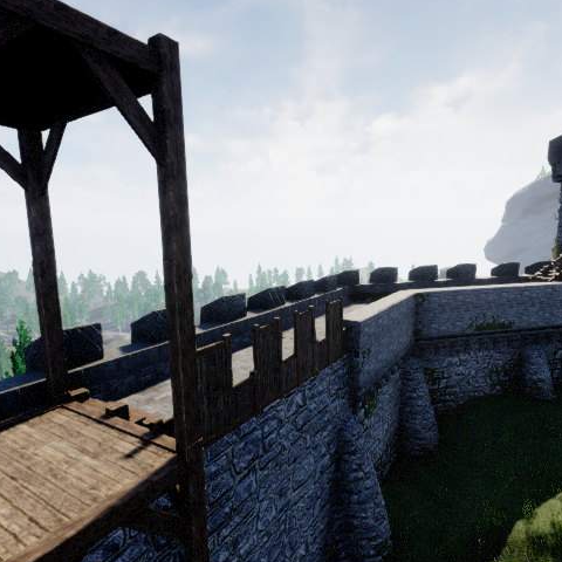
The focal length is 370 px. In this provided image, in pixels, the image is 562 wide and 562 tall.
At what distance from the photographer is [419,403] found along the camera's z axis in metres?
19.9

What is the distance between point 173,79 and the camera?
524 cm

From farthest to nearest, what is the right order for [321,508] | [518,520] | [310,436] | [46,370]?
[518,520]
[321,508]
[310,436]
[46,370]

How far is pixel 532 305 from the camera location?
21.9 m

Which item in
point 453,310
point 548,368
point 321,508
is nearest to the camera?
point 321,508

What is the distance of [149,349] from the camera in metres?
10.7

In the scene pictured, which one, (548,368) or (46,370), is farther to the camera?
(548,368)

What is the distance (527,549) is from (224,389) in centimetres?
1269

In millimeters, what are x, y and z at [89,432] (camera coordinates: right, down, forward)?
(-3441, 2739, 6713)

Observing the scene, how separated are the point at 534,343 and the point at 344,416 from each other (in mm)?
15983

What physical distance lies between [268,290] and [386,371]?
650 cm

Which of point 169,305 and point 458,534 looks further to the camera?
point 458,534

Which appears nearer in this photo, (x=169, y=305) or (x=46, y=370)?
(x=169, y=305)

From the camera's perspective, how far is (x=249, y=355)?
13.2 m

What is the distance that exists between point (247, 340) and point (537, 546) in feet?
40.6

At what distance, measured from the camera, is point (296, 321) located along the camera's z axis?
10.5m

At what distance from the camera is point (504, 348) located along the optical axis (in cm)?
2242

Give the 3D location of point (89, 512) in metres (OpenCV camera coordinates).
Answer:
(-2.38, 2.88, 4.61)

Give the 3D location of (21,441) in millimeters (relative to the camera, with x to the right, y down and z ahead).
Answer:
(-4478, 2793, 6464)

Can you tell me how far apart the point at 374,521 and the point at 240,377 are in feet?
25.3

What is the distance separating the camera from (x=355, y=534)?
13155 millimetres

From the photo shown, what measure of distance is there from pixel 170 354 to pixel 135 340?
6.90 metres

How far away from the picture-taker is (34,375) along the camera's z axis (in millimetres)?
8727
